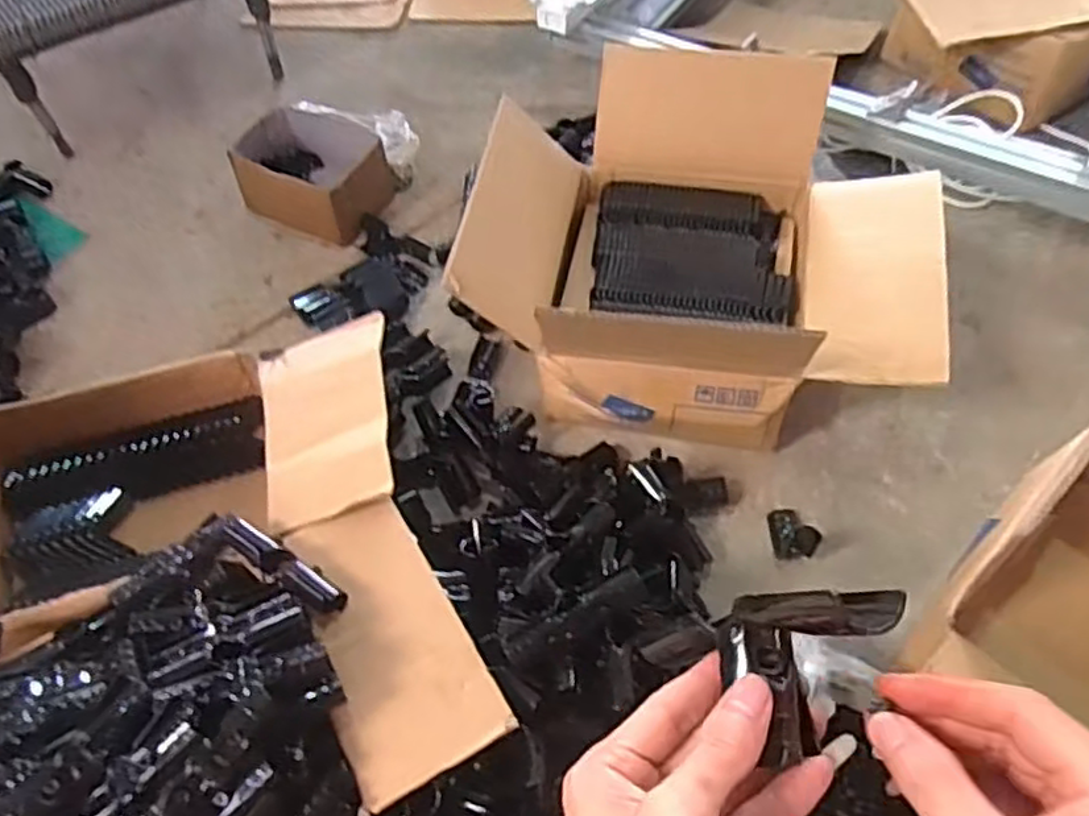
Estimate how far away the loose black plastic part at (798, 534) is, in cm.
87.3
